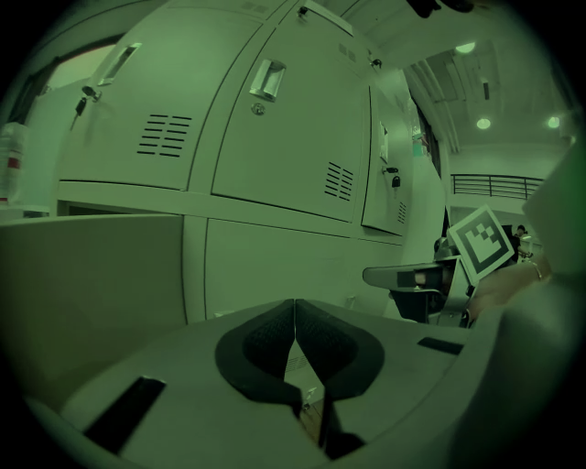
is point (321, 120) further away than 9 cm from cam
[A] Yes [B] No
[A]
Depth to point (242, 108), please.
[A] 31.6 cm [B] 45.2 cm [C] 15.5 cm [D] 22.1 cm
[C]
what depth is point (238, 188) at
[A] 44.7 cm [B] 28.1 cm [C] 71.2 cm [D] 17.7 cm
[D]
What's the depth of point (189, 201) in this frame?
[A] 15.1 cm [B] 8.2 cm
[A]
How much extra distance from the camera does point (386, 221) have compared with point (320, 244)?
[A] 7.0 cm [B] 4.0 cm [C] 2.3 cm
[A]
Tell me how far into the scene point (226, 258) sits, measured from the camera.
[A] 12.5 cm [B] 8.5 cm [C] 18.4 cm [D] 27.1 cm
[C]
